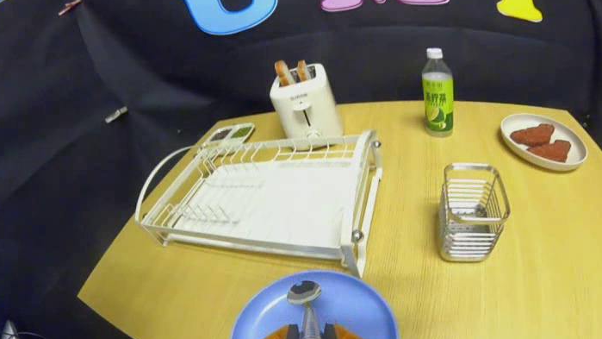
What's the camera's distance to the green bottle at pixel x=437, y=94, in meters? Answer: Looks like 0.471 meters.
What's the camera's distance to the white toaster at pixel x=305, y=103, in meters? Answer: Looks like 0.525 meters.
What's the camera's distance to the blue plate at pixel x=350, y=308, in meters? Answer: Looks like 0.270 meters.
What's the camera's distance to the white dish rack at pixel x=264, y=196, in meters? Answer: Looks like 0.501 meters.
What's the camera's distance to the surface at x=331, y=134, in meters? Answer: Looks like 0.574 meters.
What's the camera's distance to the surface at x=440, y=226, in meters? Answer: Looks like 0.323 meters.
